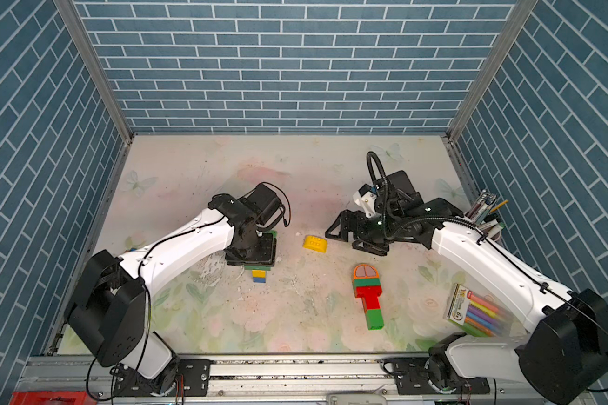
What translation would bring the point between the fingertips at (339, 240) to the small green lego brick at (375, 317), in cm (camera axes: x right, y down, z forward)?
9.1, 19.3, 2.1
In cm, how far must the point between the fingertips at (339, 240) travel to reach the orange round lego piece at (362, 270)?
14.1
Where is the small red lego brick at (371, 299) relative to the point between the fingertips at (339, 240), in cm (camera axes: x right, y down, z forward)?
8.7, 15.5, 4.0
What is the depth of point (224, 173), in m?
1.120
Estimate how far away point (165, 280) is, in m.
0.489
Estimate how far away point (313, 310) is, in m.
0.852
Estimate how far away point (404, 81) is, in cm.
110.1
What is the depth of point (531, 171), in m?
0.894
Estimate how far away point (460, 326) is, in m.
0.818
